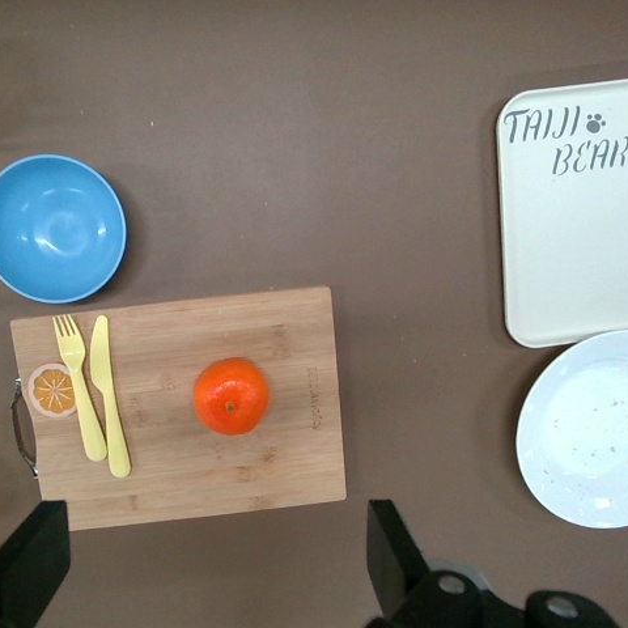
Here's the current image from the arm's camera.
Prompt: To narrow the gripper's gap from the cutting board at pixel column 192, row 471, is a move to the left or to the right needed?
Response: Left

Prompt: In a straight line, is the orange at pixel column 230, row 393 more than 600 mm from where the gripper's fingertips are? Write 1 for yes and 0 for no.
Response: 0

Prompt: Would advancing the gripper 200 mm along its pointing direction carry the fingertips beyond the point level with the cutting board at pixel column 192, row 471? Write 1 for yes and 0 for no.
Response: 0

